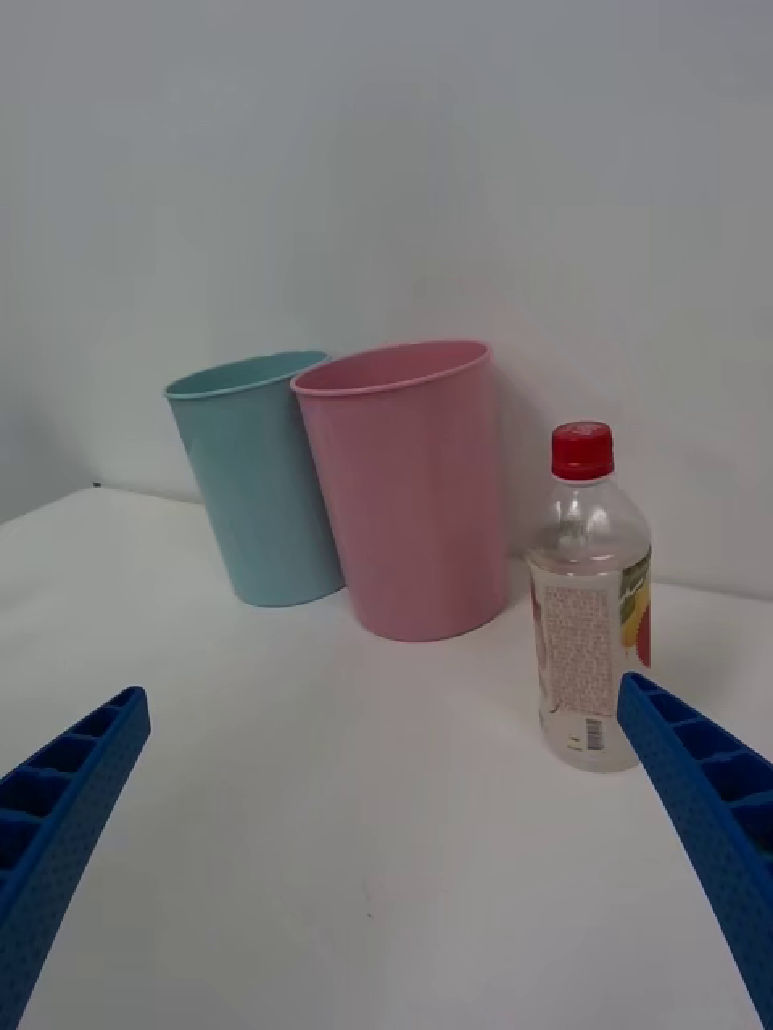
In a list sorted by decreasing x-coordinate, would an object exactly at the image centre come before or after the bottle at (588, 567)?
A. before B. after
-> B
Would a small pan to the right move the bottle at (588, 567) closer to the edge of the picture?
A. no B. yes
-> A
